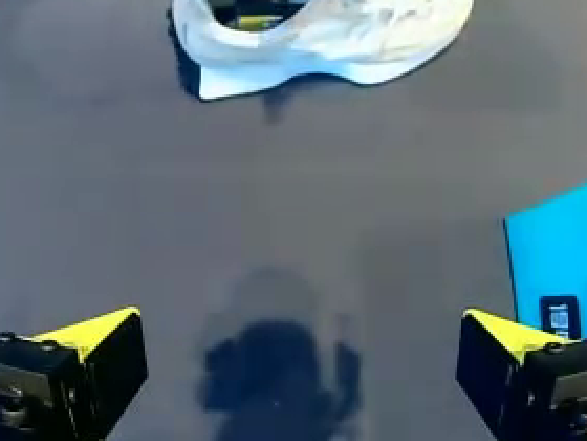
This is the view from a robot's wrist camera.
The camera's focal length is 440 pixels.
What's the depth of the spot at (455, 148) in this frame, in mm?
roughly 395 millimetres
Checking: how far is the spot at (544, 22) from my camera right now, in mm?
roughly 426 millimetres
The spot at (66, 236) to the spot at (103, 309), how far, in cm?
roughly 7.6 centimetres
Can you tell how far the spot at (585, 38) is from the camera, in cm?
roughly 42.6 centimetres
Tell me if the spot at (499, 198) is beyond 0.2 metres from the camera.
yes
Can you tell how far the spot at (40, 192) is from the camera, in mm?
roughly 373 millimetres
